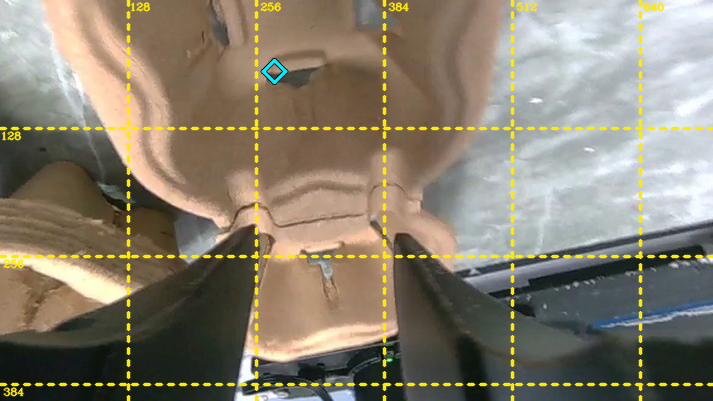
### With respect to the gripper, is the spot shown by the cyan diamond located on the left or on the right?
left

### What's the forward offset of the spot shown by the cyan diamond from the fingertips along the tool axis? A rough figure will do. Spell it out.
six centimetres

